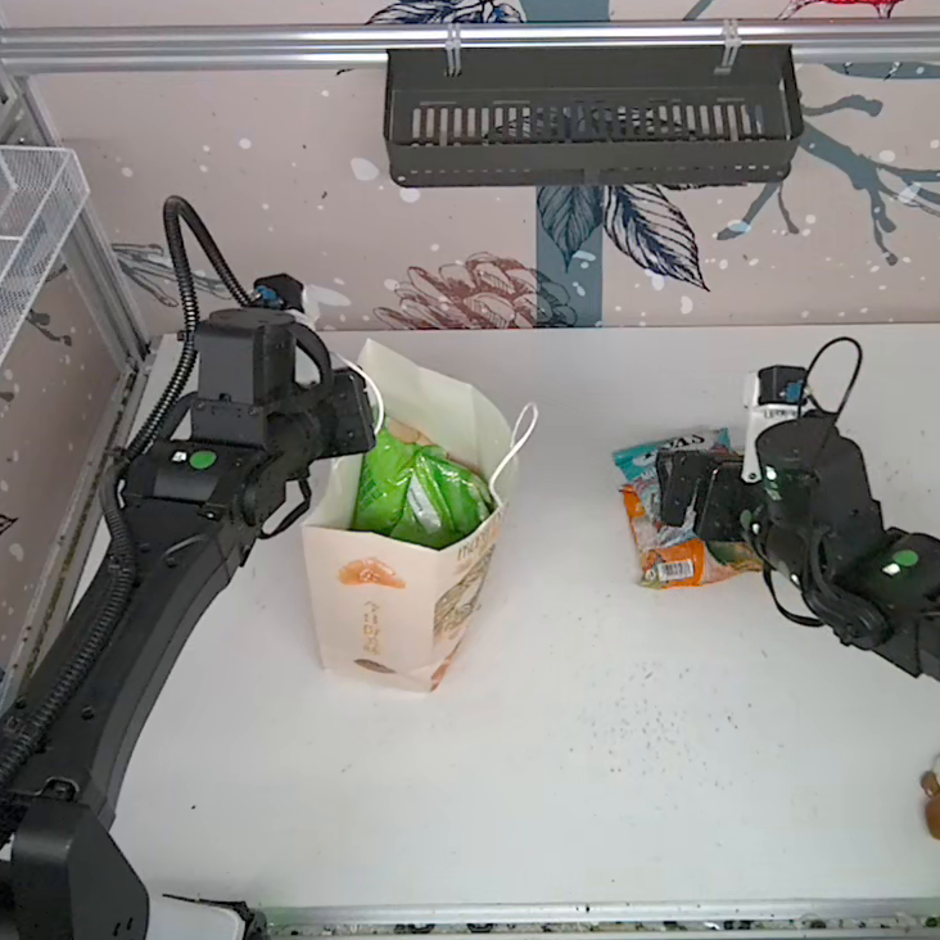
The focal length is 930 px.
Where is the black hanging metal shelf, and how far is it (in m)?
(530, 122), 1.070 m
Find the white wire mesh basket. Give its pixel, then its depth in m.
(17, 204), 0.934 m
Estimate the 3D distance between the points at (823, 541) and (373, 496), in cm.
45.5
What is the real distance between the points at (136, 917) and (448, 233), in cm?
83.7
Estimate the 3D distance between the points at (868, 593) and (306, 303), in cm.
46.4
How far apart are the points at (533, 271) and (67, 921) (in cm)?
91.7
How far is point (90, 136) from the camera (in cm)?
104.7
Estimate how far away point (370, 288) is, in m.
1.22
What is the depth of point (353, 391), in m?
0.72
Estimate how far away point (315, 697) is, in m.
0.93
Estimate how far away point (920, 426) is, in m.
1.13
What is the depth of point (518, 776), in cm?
87.1
